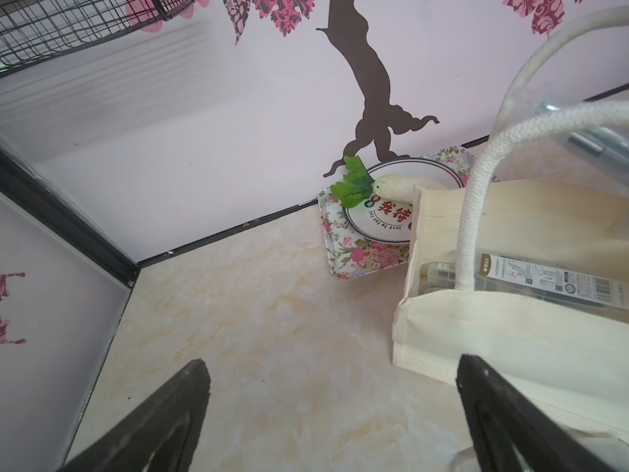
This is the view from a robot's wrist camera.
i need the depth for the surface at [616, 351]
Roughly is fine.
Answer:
16 cm.
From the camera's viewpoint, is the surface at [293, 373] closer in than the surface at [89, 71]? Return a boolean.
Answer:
true
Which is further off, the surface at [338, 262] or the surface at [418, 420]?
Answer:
The surface at [338, 262], I'd say.
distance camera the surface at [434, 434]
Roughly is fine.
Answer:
Its depth is about 25 cm.
